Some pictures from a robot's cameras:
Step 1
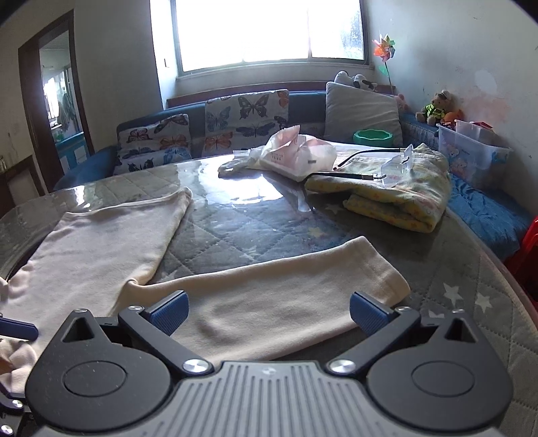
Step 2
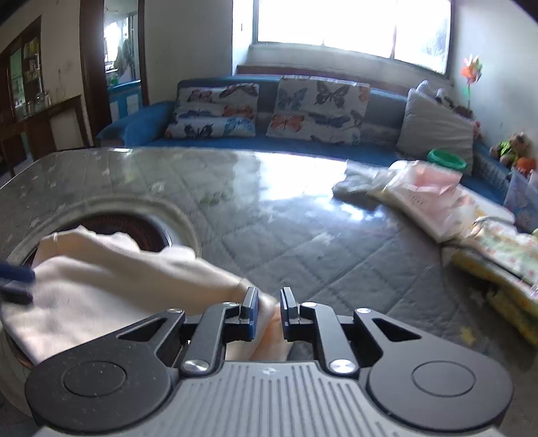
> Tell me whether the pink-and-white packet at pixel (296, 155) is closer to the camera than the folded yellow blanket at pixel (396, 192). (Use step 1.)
no
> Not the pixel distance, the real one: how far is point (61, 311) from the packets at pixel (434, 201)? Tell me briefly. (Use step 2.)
roughly 0.41 m
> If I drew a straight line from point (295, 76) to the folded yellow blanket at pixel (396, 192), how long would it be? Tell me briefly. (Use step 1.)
Looks like 2.44 m.
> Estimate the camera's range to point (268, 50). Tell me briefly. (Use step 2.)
Somewhere near 1.91 m.
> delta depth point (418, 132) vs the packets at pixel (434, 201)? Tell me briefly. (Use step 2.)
1.09 m farther.
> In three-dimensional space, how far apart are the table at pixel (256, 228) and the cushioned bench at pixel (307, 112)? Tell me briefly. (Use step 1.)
It comes to 1.70 m.
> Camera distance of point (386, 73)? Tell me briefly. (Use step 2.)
Depth: 1.83 m.
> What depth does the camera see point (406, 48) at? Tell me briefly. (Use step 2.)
Roughly 1.72 m from the viewpoint.
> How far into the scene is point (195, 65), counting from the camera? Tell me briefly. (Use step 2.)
Looks like 1.58 m.
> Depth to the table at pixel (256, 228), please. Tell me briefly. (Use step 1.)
Close to 0.29 m.
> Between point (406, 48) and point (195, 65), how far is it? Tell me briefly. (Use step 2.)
Approximately 2.05 m.
